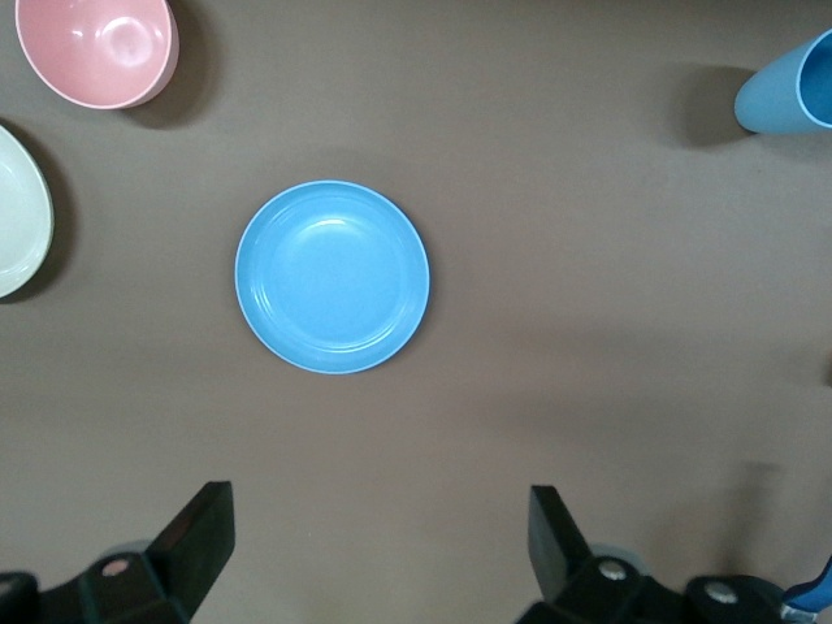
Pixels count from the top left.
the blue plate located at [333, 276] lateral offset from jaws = 76 mm to the left
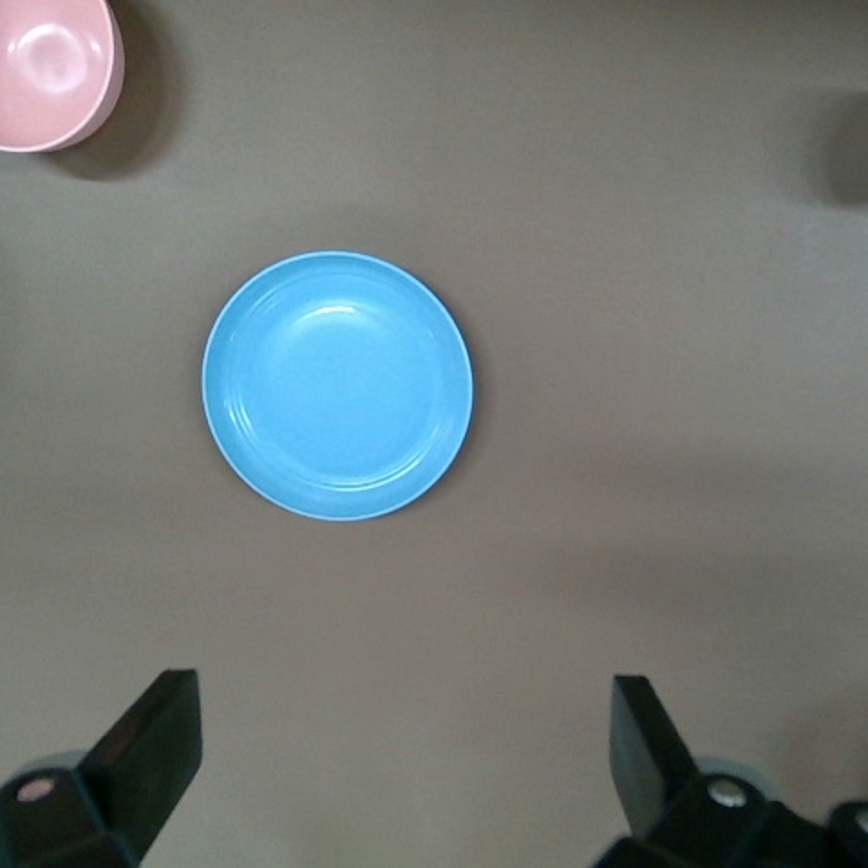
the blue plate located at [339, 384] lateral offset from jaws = 76 mm to the left
